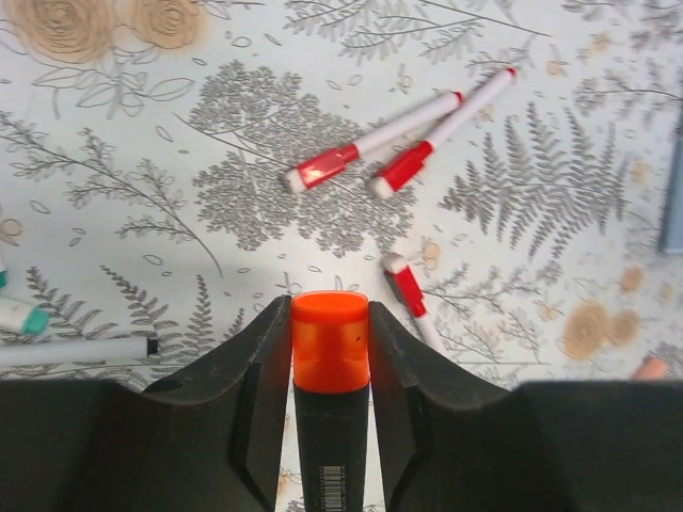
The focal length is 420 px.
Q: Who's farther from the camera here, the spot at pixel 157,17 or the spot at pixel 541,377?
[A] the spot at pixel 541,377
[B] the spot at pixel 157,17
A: [A] the spot at pixel 541,377
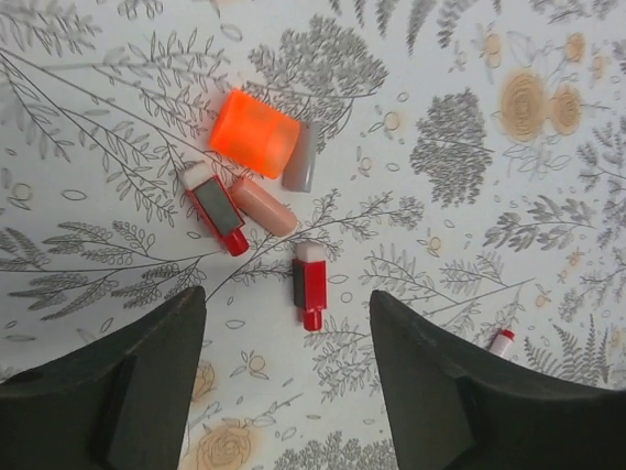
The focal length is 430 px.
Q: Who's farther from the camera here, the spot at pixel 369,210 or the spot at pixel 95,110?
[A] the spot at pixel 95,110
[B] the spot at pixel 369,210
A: [B] the spot at pixel 369,210
